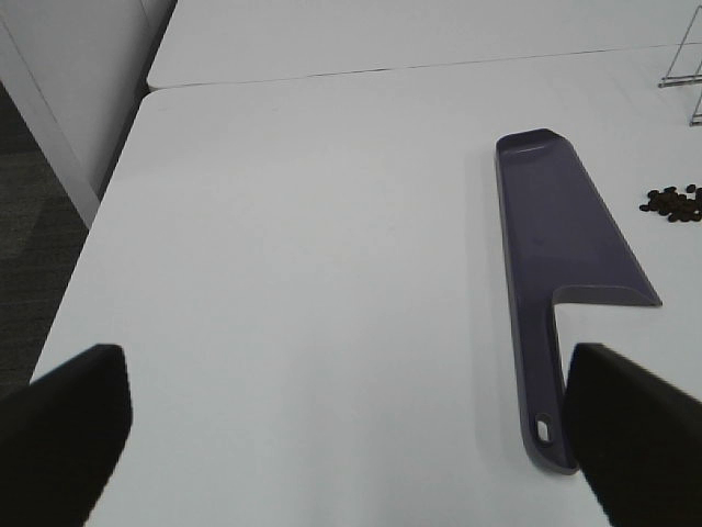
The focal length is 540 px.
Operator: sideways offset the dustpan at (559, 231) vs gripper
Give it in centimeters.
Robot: right: 19.0
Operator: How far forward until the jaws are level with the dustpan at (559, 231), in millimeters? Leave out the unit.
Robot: 344
